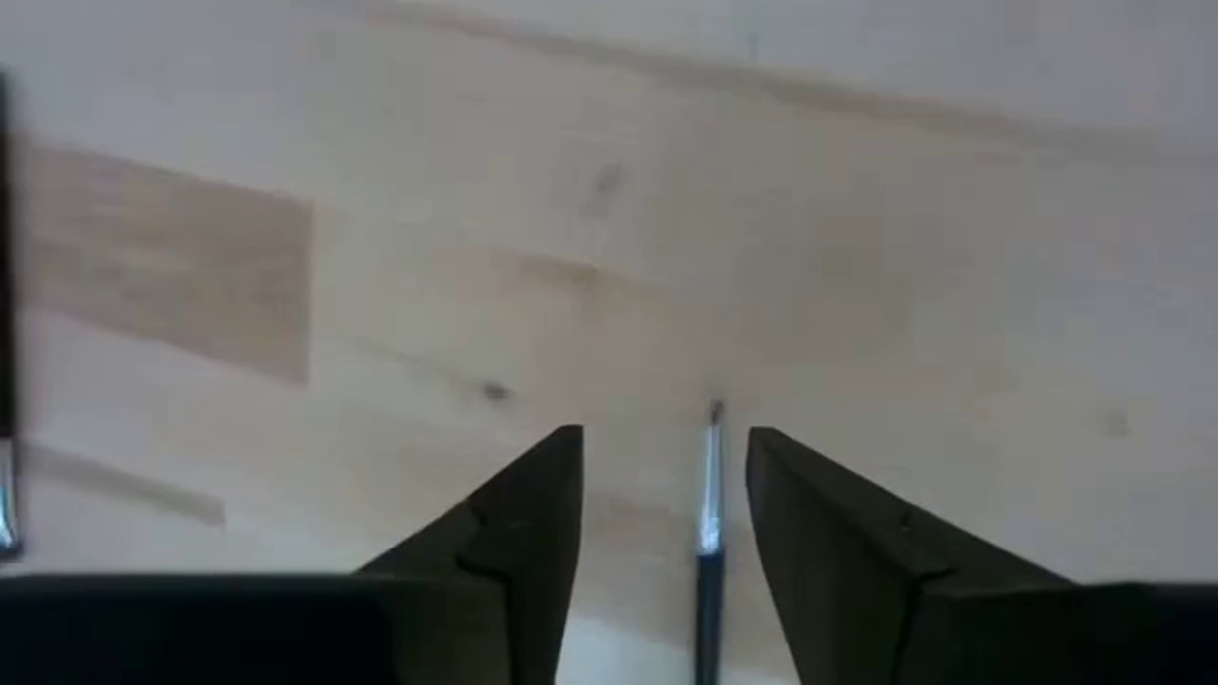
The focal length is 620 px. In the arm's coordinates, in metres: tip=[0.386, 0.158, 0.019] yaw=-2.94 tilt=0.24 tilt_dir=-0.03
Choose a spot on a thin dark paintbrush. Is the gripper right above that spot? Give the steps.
Thin dark paintbrush: at (708, 514)
Where the gripper would land: (688, 392)
Error right in the picture ≈ 0.005 m
Error up in the picture ≈ -0.030 m
Picture right, in the arm's axes = (cos(yaw), sin(yaw)) = (cos(-2.94), sin(-2.94)) = (-0.980, -0.200)
Picture up, in the arm's axes = (-sin(yaw), cos(yaw)) = (0.200, -0.980)
Move = error right × picture right + error up × picture up = 0.005 × (-0.980, -0.200) + (-0.030) × (0.200, -0.980) = (-0.011, 0.028) m
Target = tip + move = (0.386, 0.158) + (-0.011, 0.028) = (0.375, 0.186) m
Distance to move = √((-0.011)² + 0.028²) = 0.030 m
Lined up (within 0.02 m)? 0.030 ≥ 0.02, so no
